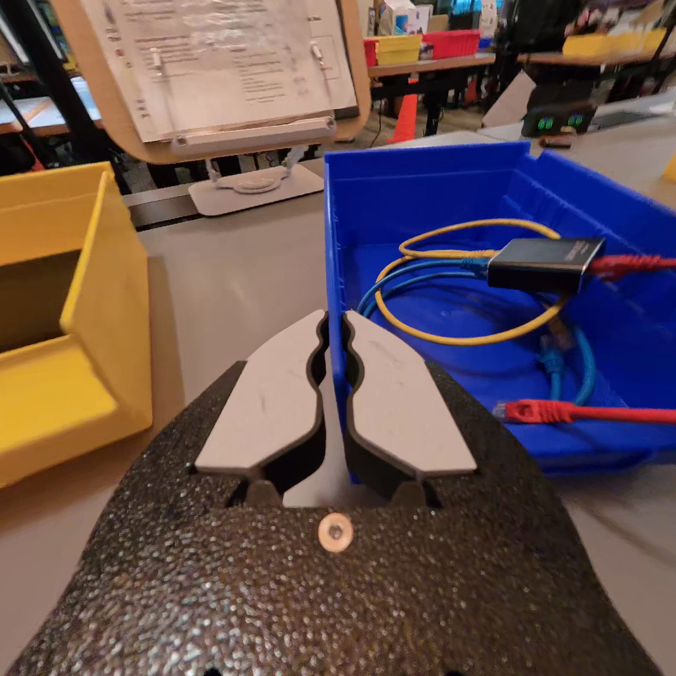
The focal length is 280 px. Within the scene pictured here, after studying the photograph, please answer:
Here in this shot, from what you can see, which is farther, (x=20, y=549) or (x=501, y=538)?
(x=20, y=549)

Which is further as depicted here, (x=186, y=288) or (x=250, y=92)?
(x=250, y=92)

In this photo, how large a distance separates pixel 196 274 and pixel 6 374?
180 millimetres

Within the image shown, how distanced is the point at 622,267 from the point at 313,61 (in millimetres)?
427

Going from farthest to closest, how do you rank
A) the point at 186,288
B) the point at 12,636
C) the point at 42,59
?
the point at 42,59 → the point at 186,288 → the point at 12,636

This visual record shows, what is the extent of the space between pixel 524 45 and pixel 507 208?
13.019 ft

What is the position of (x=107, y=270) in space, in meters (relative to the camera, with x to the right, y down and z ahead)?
(-0.160, -0.047, 0.197)

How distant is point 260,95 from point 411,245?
271 mm

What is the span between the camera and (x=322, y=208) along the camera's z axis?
44.3cm

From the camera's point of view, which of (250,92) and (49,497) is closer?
(49,497)

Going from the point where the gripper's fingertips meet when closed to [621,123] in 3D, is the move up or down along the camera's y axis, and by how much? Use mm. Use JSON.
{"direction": "up", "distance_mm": 541}

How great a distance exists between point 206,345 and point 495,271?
0.243 meters

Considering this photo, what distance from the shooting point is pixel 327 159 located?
28.2cm

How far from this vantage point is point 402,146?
2.159 feet

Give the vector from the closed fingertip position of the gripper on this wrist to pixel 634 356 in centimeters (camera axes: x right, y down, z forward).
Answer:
(19.5, 2.3, 4.4)

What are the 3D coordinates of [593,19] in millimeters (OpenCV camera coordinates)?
(2111, -2633, 2348)

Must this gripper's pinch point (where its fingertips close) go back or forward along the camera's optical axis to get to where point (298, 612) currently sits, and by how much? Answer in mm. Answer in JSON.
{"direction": "back", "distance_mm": 103}

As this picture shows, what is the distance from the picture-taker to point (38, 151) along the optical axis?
1120mm

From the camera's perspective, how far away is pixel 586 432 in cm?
12.5

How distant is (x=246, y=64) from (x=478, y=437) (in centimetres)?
47.8

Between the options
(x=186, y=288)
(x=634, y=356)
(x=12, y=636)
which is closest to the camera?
(x=12, y=636)

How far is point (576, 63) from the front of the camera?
2.169 m

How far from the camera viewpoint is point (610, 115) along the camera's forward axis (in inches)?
31.51

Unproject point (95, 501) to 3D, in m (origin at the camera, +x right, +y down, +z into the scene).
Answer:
(-0.144, 0.098, 0.169)

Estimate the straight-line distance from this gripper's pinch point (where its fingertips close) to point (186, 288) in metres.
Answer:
0.245

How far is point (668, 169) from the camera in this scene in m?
0.467

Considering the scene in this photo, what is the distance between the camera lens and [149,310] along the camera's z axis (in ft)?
0.953
